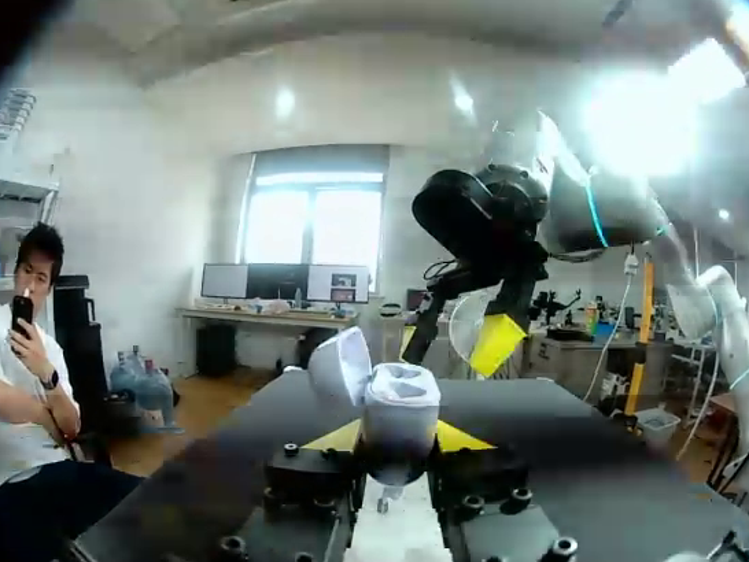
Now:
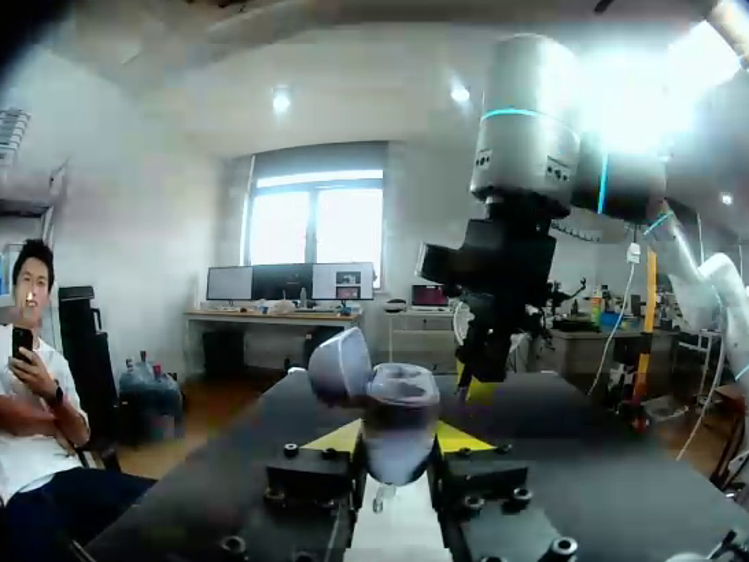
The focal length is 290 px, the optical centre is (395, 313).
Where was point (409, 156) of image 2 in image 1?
[409, 162]
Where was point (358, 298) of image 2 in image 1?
[353, 300]
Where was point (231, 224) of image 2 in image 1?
[228, 221]
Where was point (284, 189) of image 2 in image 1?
[283, 188]
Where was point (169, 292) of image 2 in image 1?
[164, 287]
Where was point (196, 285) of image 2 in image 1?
[191, 281]
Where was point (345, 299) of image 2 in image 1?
[339, 301]
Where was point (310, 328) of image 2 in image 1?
[304, 329]
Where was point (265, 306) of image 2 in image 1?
[259, 305]
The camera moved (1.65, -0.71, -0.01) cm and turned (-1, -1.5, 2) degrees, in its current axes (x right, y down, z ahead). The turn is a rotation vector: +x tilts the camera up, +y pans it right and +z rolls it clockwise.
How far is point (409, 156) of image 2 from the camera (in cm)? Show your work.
Same point in image 1: (409, 162)
Lens distortion: too large to triangulate
Estimated depth ≈ 273.5 cm
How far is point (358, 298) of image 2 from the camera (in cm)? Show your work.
Same point in image 1: (353, 300)
Lens distortion: small
Corrected for the turn = (353, 300) rotated by (1, 1.5, -2) degrees = (360, 296)
Parallax in x = 360 - 358 = 2 px, too small to triangulate
Estimated depth ≈ 261.0 cm
